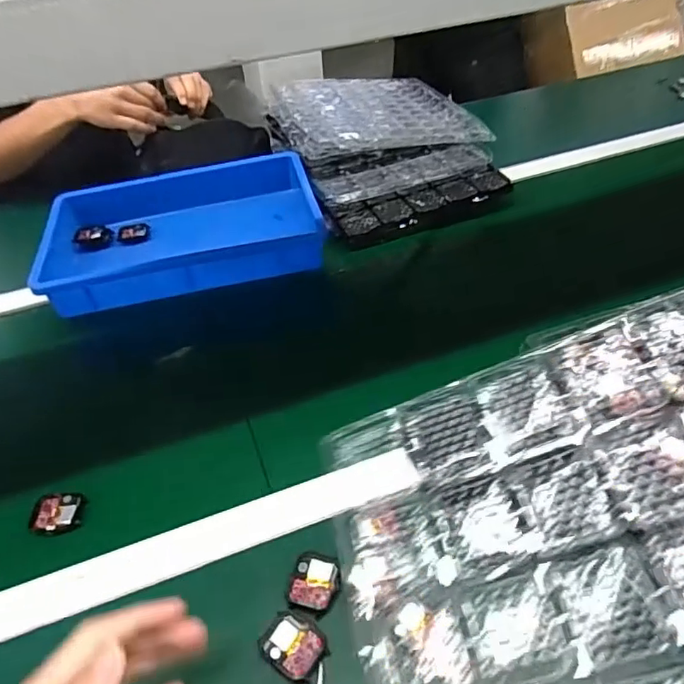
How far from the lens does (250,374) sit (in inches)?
38.14

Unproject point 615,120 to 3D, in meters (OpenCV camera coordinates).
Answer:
(0.614, -0.498, 1.229)

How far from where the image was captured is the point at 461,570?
313 mm

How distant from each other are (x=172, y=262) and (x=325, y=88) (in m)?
0.459

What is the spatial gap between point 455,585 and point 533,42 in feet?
5.390

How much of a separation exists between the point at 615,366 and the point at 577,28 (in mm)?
1457

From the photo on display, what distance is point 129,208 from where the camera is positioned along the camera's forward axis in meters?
0.835

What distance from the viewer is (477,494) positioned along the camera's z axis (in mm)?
332

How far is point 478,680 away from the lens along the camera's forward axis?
11.12 inches

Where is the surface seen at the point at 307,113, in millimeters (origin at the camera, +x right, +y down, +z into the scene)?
(-56, -374, 894)

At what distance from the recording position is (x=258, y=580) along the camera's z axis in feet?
1.465

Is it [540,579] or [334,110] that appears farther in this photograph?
[334,110]

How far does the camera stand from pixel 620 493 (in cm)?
29.7

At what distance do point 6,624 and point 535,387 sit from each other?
17.00 inches

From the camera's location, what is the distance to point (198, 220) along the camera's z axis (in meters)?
0.847

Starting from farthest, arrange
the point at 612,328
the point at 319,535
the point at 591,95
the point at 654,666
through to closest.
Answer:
the point at 591,95, the point at 319,535, the point at 612,328, the point at 654,666

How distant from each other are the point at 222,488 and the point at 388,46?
59.56 inches

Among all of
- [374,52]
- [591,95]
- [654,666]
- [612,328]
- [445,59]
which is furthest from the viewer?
[374,52]

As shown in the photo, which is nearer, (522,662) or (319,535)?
(522,662)

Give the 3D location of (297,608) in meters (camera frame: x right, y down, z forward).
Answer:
(-0.035, 0.206, 0.424)

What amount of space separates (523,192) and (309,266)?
2.018ft

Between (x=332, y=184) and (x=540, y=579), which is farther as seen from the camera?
(x=332, y=184)

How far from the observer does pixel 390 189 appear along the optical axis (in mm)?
822
